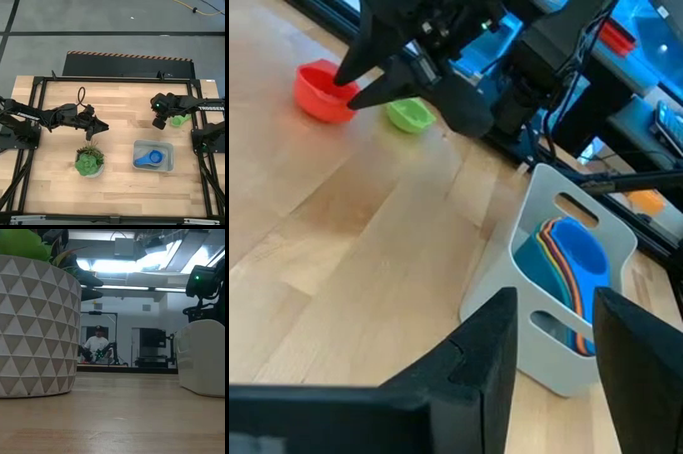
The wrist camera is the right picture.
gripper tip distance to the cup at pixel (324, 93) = 34 centimeters
